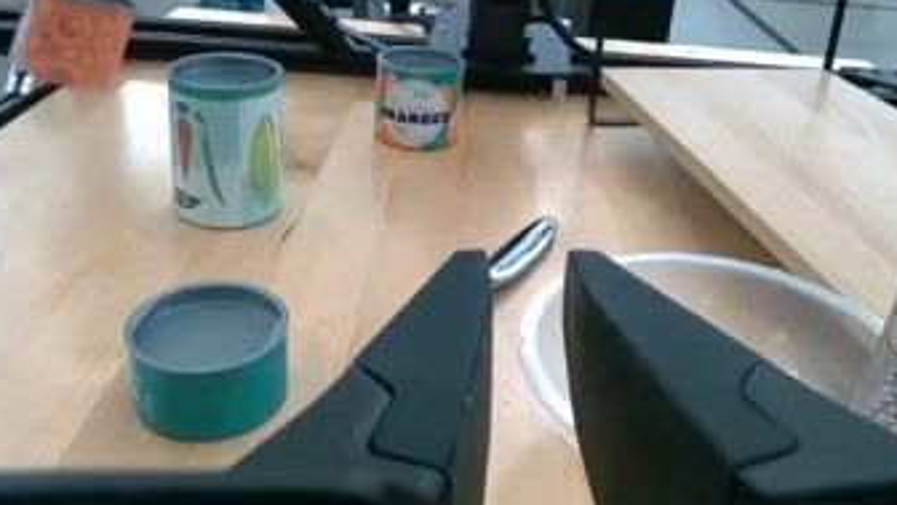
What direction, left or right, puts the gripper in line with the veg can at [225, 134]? Left
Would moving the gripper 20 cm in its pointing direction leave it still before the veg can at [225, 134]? Yes
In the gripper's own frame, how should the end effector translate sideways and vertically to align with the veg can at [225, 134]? 13.5 cm left; 10.0 cm down
